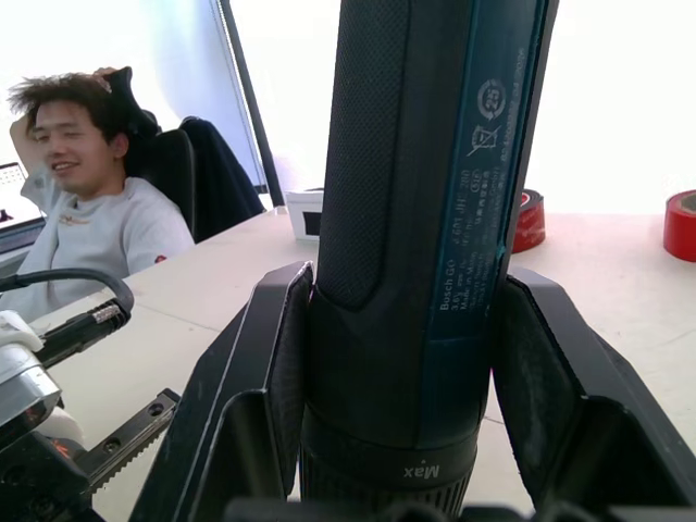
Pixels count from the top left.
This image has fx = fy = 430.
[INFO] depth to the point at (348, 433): 8 centimeters
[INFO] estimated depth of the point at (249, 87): 105 centimeters
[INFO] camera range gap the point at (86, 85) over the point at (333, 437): 80 centimeters
